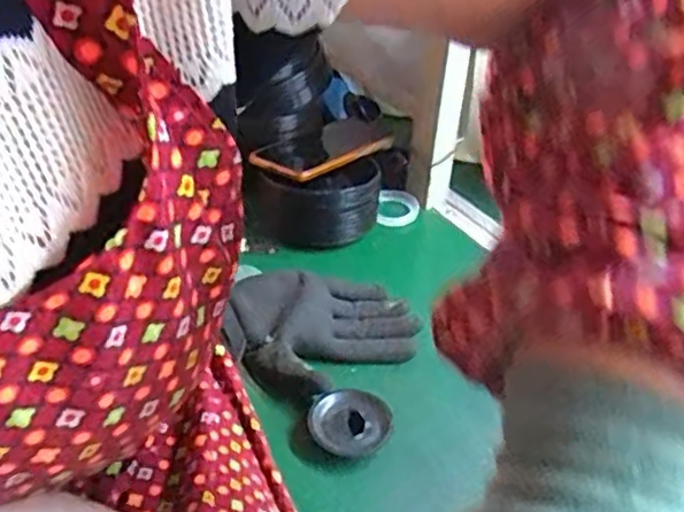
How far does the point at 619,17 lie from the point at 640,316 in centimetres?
10.2

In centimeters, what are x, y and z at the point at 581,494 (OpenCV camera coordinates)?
(6.7, 6.7, 20.5)

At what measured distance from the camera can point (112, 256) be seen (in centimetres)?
20.3

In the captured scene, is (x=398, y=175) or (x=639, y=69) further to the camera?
(x=398, y=175)

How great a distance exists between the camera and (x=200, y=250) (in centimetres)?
24.6

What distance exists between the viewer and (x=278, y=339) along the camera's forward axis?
1.933 ft

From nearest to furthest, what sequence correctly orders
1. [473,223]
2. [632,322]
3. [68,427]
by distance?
[632,322] < [68,427] < [473,223]

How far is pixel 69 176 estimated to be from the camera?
7.99 inches

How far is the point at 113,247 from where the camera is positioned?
0.659 feet

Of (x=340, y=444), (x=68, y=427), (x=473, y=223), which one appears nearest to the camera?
(x=68, y=427)

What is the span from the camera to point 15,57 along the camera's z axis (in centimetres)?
18.4

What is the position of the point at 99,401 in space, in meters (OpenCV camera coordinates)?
(-0.076, 0.046, 0.228)

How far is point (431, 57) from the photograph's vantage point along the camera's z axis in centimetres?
78.0

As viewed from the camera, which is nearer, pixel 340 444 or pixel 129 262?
pixel 129 262

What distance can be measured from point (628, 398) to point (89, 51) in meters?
0.182

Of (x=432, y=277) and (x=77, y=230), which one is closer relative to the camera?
(x=77, y=230)

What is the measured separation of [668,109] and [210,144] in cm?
14.9

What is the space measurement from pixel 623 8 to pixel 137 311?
18.3cm

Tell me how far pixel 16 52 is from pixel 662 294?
183 mm

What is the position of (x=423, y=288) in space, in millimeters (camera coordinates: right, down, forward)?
(93, 37, 826)

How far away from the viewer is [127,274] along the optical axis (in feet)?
0.691

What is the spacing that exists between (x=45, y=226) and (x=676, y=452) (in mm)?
192

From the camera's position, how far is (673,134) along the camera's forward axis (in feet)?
0.750
